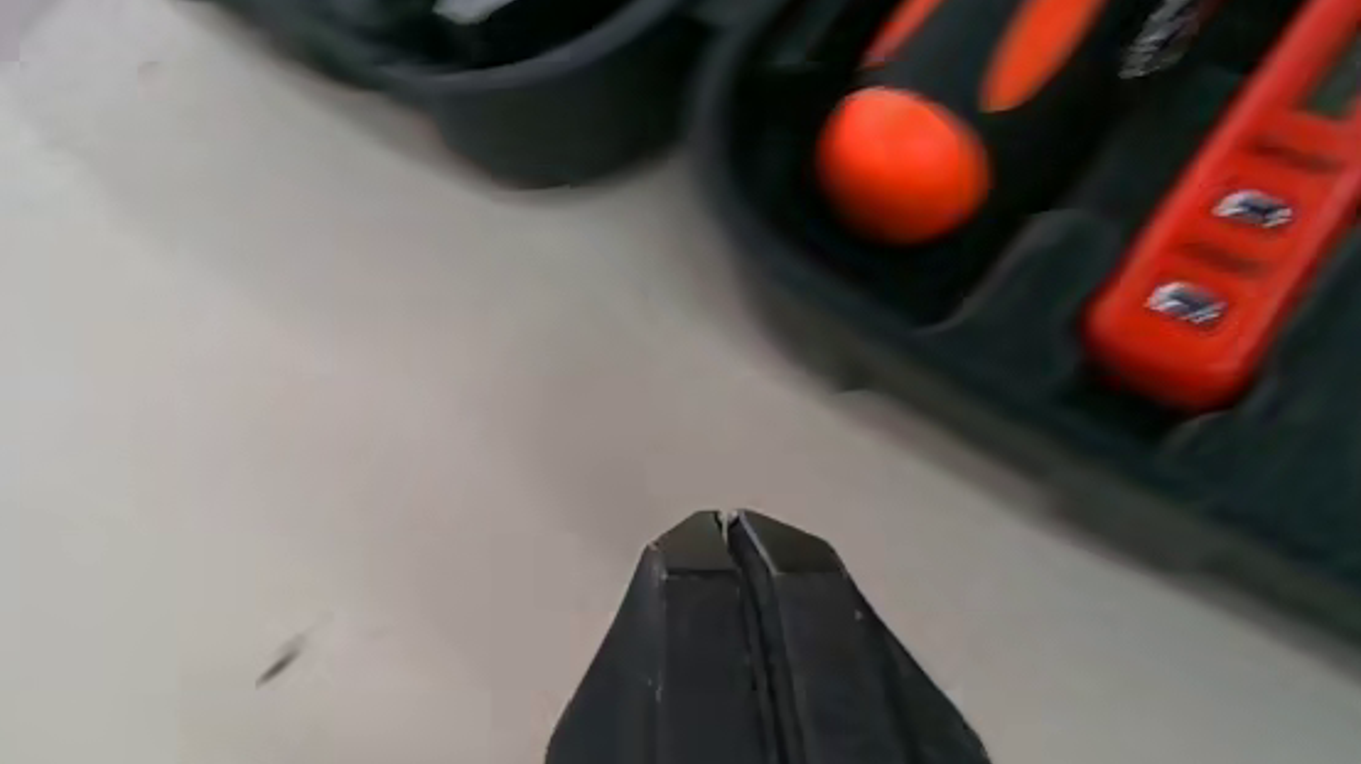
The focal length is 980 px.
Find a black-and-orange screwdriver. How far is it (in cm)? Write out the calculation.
Pixel: (988, 70)
Edge pixels: (900, 4), (1100, 120)
Apparent size = √((1100 - 900)² + (120 - 4)²) = 231 px
True size ≈ 3.0 cm
Depth = focal length × true size / apparent size = 980 × 3.0 / 231 = 12.7 cm
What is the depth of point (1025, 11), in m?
0.117
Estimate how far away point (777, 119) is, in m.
0.123
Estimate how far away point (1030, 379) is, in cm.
10.1
